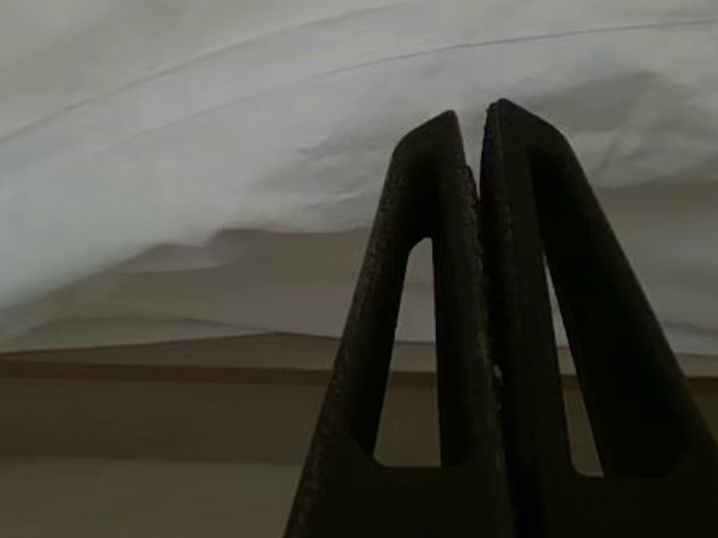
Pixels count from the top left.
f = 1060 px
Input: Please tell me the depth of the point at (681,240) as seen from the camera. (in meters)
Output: approx. 0.451 m
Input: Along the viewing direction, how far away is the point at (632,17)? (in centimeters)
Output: approx. 28.5 cm
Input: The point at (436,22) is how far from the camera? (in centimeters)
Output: approx. 27.1 cm
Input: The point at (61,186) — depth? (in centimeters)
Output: approx. 29.1 cm
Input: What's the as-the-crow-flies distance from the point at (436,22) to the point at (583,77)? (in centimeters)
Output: approx. 4.3 cm
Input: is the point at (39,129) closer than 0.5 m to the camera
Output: yes
